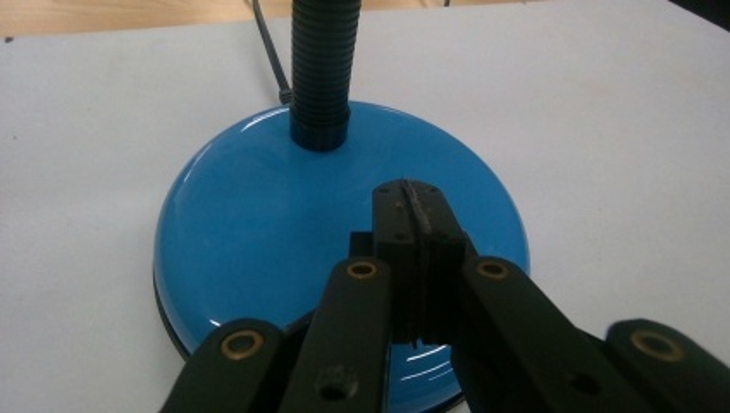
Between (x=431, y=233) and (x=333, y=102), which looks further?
(x=333, y=102)

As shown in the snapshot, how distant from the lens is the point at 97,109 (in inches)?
7.54

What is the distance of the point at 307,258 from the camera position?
0.403 feet

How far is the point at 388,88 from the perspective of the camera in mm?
234

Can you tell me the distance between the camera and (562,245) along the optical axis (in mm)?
171

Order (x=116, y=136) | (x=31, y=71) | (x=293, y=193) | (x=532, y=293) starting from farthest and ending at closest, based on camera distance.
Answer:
(x=31, y=71), (x=116, y=136), (x=293, y=193), (x=532, y=293)

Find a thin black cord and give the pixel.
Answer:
(267, 47)

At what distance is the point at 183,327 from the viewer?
0.112 m

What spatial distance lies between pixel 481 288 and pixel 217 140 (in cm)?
12.5

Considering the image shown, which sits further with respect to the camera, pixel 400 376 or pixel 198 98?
pixel 198 98

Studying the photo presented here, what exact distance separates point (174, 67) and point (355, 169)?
0.147m

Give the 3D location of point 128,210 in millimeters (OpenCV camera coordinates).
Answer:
(-99, 2, 155)

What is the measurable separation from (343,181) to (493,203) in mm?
60

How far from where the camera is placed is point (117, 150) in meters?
0.176

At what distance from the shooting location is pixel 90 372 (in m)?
0.116

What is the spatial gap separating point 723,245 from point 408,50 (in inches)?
8.42

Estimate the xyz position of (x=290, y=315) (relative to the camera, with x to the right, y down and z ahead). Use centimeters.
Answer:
(-2.2, 3.2, 11.1)

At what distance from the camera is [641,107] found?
26.1 centimetres
